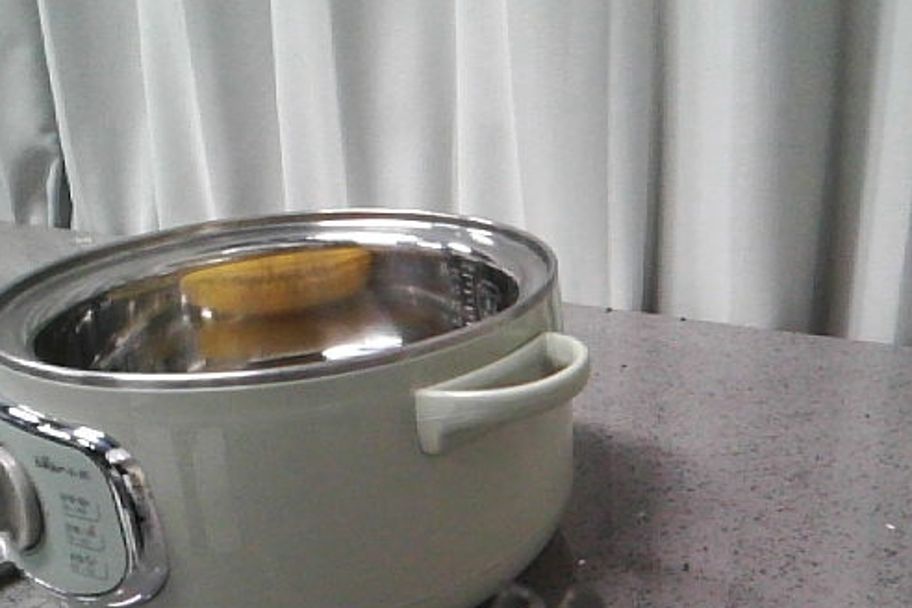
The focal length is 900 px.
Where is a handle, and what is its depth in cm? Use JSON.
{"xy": [471, 401], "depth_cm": 31.1}
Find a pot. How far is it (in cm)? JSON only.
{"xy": [273, 438], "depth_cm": 30.4}
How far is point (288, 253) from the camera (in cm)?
48.6
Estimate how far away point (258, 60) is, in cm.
82.2
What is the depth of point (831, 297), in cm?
69.3
